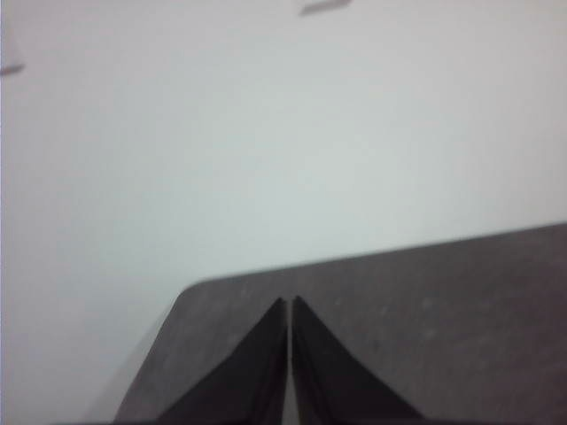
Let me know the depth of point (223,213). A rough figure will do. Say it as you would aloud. Seven hundred fifty-four millimetres
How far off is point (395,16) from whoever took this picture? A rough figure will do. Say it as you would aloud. Six hundred fifty-four millimetres
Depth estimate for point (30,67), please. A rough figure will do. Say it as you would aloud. Six hundred sixty-eight millimetres
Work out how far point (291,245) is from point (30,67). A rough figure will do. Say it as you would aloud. Five hundred forty-one millimetres
